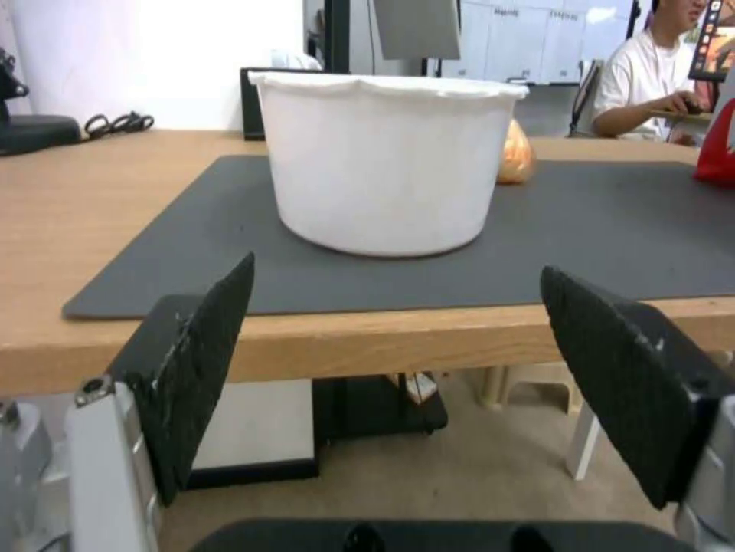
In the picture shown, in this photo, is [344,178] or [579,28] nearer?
[344,178]

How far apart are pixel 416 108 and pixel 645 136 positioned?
6.165 ft

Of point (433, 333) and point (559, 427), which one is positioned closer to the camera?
point (433, 333)

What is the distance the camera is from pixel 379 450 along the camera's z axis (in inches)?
48.38

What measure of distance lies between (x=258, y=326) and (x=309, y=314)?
32 millimetres

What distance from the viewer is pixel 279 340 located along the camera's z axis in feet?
0.728

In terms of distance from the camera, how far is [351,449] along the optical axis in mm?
1225

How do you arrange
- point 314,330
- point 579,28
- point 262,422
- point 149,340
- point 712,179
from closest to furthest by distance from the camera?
point 149,340
point 314,330
point 712,179
point 262,422
point 579,28

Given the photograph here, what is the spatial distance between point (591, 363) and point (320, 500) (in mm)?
1104

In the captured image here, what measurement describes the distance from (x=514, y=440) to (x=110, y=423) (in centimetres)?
138.8

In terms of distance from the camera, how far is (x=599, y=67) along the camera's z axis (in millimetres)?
2058

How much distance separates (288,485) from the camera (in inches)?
43.94

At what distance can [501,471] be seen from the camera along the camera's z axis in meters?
1.173

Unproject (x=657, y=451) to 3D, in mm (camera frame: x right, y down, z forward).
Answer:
(64, 29, 82)

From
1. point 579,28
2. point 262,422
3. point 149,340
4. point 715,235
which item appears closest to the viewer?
point 149,340

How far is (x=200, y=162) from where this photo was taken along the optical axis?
55.3cm

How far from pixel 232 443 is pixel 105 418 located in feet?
3.690

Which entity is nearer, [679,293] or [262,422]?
[679,293]

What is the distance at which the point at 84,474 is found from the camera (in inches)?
2.43

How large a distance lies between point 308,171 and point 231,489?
105.3 cm

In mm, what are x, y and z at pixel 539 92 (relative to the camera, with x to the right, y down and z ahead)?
(1413, -1138, 3035)

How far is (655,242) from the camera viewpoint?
0.339 m

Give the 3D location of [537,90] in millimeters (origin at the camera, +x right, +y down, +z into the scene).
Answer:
(1395, -1143, 3023)
